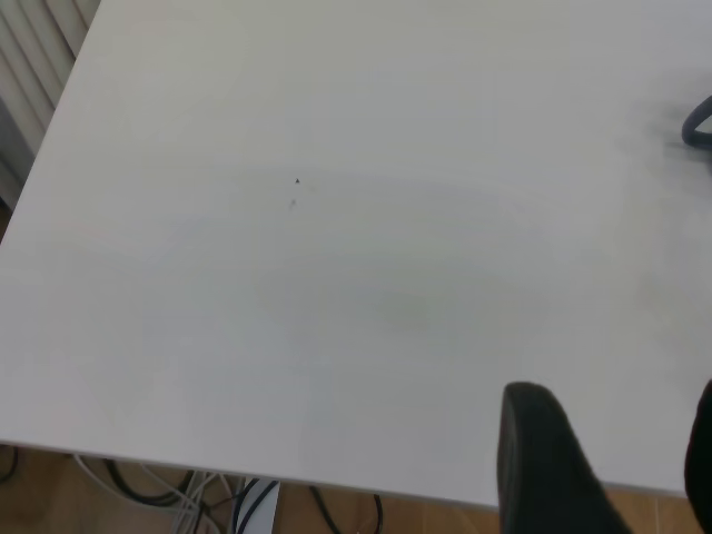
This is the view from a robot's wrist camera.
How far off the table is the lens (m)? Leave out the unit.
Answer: 0.46
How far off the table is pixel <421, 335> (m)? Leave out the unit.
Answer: 0.00
